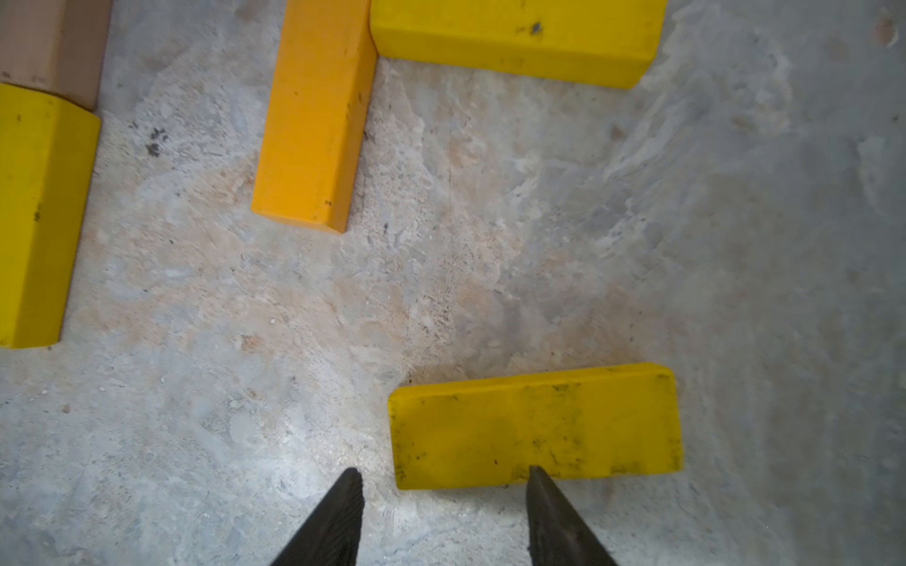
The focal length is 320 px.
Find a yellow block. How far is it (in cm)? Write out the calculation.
Location: (583, 423)
Endpoints: (392, 443), (678, 415)
Size in pixels = √((678 - 392)² + (443 - 415)²) = 287 px
True size ≈ 9.0 cm
Distance from the camera = focal length · true size / size in pixels = 320 · 9.0 / 287 = 10.0 cm
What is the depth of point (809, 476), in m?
0.108
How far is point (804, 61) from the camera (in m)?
0.108
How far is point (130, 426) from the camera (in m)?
0.134
